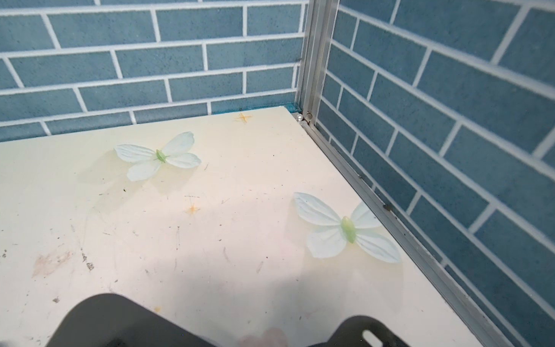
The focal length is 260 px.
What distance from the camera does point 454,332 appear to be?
199 mm

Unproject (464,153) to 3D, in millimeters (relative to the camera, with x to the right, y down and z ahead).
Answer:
(172, -15, 265)

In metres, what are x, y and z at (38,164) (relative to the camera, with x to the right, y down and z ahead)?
(-0.300, -0.011, 0.292)

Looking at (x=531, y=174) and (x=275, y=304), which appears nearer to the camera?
(x=275, y=304)

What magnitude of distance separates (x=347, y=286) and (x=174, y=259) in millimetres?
151

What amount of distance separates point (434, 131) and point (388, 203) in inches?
4.39

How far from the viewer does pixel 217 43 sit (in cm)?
40.8

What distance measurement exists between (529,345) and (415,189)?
0.525 feet

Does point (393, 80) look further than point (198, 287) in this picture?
Yes

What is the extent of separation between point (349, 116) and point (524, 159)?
0.220 meters

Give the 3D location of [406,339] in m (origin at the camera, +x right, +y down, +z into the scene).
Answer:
(0.095, 0.116, 0.190)

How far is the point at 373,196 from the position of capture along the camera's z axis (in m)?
0.383

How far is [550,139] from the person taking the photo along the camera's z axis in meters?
0.209

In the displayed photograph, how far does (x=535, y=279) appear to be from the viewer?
22.3 centimetres

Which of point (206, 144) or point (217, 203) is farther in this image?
point (206, 144)

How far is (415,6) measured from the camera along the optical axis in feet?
0.972

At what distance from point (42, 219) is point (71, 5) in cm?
25.4

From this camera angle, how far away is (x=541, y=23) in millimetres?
209

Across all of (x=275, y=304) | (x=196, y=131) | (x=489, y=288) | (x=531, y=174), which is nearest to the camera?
(x=275, y=304)

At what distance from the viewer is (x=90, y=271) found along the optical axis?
196 millimetres

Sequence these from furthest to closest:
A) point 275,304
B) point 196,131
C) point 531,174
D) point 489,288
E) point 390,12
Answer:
1. point 196,131
2. point 390,12
3. point 489,288
4. point 531,174
5. point 275,304

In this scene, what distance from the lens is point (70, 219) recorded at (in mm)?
234

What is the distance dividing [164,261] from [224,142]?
0.191 metres
